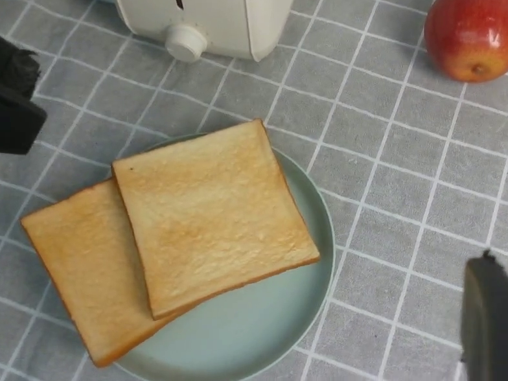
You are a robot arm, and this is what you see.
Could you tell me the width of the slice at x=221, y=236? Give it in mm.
Looks like 111 millimetres.
